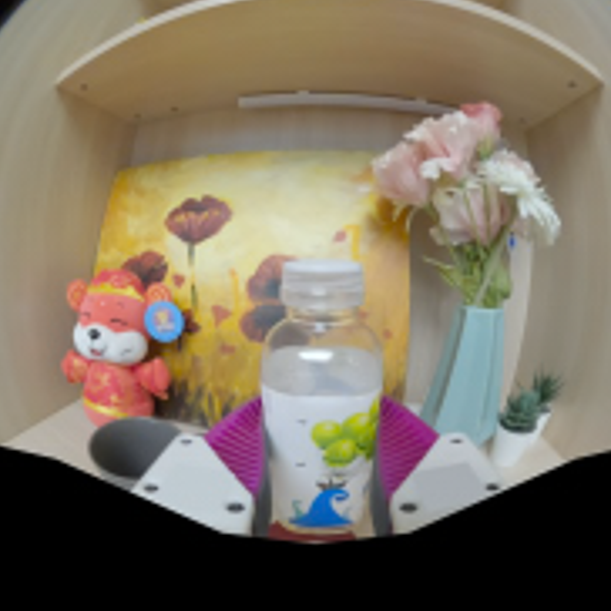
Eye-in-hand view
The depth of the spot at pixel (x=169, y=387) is 37.8 cm.
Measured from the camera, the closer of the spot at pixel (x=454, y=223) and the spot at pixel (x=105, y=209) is the spot at pixel (x=454, y=223).
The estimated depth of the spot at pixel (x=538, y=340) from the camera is 35.8 cm.
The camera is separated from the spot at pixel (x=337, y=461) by 11.3 cm.
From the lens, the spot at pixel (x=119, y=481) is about 13.8 cm away.
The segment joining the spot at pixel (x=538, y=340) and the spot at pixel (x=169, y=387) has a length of 57.0 cm.
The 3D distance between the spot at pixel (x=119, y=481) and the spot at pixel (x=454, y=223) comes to 37.3 cm.
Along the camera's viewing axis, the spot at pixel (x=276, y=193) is 37.3 cm out.
